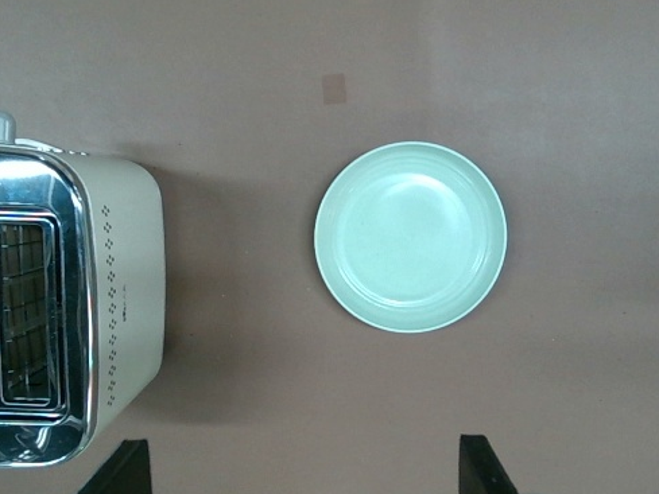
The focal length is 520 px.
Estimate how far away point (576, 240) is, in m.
0.563
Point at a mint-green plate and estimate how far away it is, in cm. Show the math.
Location: (410, 240)
Edges: (314, 237), (506, 237)
Span in the image = 506 - 314 = 192 px
Physical span ≈ 19.9 cm
Distance = focal length * physical span / span in the image = 520 * 19.9 / 192 = 53.9 cm
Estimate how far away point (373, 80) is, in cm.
54.1
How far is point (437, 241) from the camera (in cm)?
55.5
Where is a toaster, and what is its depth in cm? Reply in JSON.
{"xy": [62, 225], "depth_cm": 37.8}
